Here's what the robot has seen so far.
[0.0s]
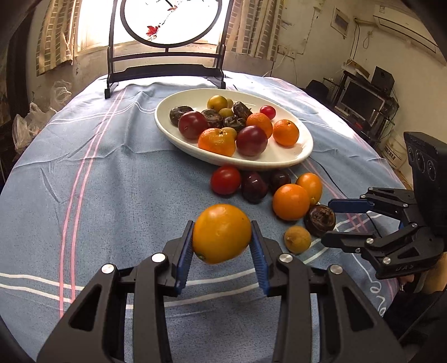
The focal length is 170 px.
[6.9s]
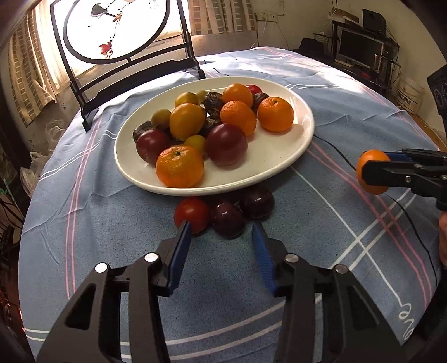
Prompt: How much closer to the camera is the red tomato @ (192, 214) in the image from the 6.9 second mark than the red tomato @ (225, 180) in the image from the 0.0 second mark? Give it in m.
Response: 0.043 m

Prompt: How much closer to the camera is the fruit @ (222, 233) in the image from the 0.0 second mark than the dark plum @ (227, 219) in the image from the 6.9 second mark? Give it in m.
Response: 0.026 m

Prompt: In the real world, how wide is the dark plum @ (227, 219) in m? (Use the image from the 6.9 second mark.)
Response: approximately 0.031 m

